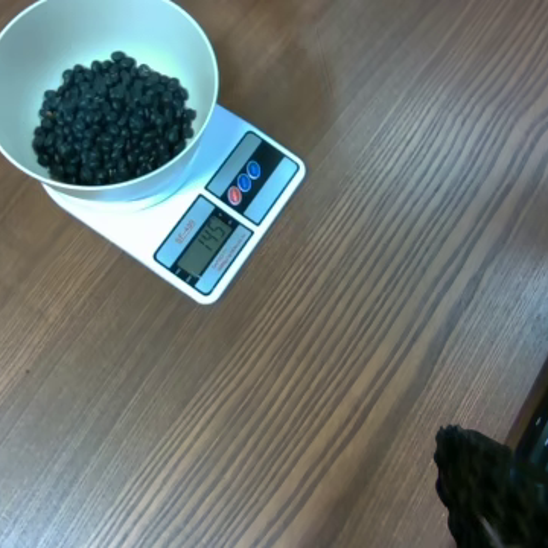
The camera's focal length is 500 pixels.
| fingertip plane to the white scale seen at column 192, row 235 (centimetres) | 30.5 |
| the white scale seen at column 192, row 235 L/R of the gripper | left |
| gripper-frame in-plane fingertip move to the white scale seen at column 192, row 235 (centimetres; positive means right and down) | -2.3, 7.6 |
